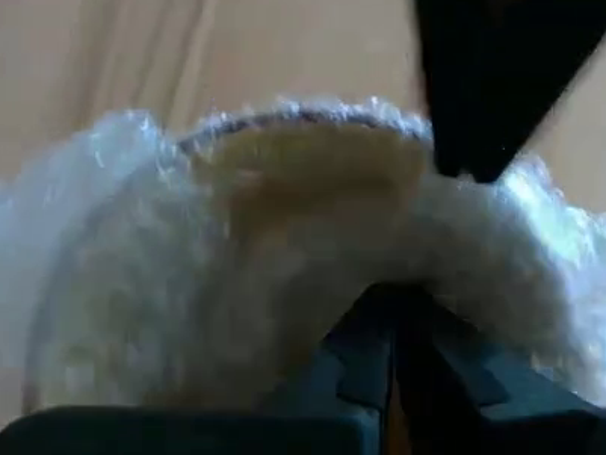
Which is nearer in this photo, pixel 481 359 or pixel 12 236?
pixel 481 359

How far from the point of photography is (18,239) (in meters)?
0.13

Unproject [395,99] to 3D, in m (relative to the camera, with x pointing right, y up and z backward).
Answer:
(0.026, 0.036, -0.134)

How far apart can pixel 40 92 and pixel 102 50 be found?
0.062 ft

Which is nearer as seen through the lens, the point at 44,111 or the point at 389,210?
the point at 389,210

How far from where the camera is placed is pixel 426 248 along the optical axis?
0.290ft

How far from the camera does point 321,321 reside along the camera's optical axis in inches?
3.89

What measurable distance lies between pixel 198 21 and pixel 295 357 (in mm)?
91

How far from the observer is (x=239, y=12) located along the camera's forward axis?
0.13 metres

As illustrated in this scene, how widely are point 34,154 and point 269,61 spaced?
2.54 inches

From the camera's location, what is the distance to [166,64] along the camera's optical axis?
13.3 centimetres

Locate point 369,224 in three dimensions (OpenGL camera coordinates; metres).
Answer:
(0.013, 0.001, -0.092)

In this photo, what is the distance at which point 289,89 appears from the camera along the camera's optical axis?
0.13m

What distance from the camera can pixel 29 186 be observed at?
13.0cm

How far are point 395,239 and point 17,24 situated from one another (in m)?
0.11

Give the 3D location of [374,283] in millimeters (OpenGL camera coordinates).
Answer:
(15, -12, -101)

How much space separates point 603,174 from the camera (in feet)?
0.44

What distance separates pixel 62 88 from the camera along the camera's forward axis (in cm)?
13.2

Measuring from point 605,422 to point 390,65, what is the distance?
0.12 m

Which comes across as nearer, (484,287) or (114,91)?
(484,287)
